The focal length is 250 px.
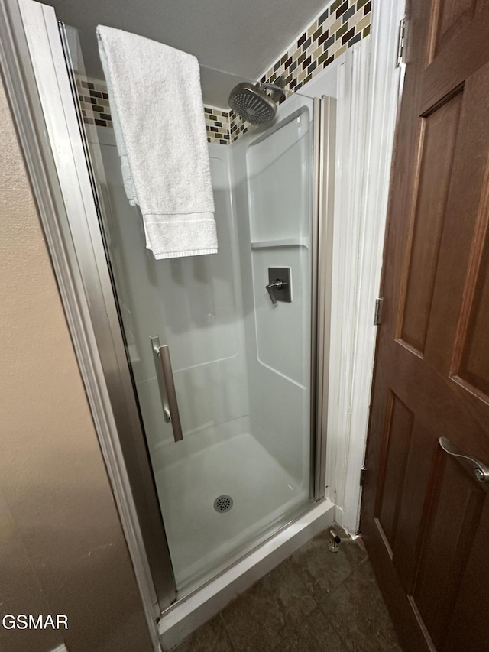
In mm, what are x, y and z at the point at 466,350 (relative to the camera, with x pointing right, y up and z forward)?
(494, -54, 558)

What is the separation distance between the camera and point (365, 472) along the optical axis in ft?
3.57

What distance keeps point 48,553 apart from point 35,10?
3.99 ft

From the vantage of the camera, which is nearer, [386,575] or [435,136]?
[435,136]

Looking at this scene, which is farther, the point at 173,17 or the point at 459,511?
the point at 173,17

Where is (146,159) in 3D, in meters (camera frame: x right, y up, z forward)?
(-0.28, 0.48, 0.72)

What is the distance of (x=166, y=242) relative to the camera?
0.79 m

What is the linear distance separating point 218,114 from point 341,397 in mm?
1615

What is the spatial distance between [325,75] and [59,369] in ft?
4.17

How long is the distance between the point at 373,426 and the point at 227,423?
109 cm

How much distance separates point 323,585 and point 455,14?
5.92ft

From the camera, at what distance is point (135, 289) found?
1276 millimetres

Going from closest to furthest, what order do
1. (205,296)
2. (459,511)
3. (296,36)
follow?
1. (459,511)
2. (296,36)
3. (205,296)

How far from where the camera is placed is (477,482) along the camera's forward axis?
1.82ft

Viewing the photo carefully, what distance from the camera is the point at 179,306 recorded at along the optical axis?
1556 mm

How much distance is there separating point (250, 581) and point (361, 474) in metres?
0.64

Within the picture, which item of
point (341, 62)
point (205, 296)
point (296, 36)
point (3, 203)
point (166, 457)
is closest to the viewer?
point (3, 203)

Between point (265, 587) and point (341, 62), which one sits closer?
point (341, 62)

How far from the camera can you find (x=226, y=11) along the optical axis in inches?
34.6

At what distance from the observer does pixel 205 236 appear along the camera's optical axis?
33.1 inches

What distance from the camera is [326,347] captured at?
43.6 inches

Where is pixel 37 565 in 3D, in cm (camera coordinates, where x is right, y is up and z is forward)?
(-51, -59, 62)

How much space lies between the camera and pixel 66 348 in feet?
1.80
